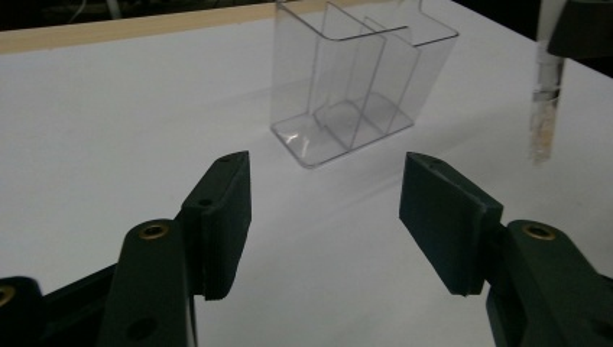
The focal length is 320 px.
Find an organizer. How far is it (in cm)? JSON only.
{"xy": [363, 49], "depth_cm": 18.1}
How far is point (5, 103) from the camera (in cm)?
24.8
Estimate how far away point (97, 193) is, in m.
0.204
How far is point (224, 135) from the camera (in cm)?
25.5
